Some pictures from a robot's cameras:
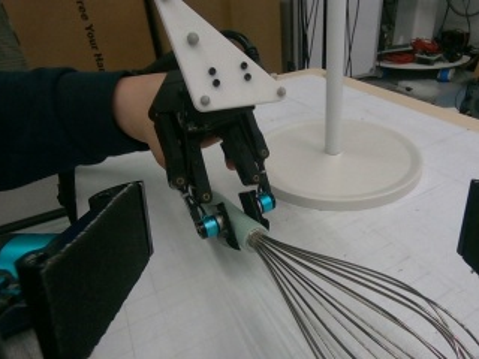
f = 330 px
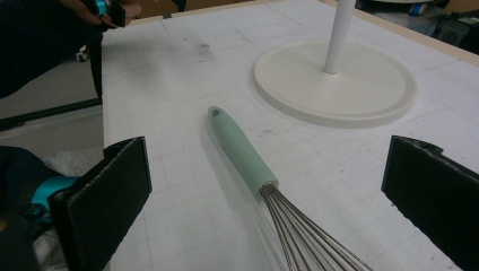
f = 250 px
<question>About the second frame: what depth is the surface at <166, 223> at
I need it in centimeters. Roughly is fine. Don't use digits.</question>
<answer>Nineteen centimetres</answer>
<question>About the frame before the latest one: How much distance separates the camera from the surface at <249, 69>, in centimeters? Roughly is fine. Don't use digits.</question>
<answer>Twenty centimetres</answer>
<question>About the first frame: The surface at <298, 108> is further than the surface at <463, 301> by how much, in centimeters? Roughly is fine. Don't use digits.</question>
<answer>Thirty-four centimetres</answer>
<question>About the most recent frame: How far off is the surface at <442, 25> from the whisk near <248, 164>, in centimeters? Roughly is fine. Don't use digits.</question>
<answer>One hundred sixty-eight centimetres</answer>
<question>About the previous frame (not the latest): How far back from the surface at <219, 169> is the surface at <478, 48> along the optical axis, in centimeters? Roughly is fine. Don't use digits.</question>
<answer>Two hundred eight centimetres</answer>
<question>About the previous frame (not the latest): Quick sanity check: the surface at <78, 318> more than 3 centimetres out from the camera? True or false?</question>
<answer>True</answer>
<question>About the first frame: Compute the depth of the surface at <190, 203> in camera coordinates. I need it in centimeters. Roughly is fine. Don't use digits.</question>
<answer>Twenty-five centimetres</answer>
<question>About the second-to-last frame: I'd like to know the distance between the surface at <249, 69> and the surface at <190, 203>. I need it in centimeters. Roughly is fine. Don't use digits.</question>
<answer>Eleven centimetres</answer>
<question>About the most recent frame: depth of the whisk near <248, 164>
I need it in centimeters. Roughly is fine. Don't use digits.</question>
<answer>Twenty centimetres</answer>
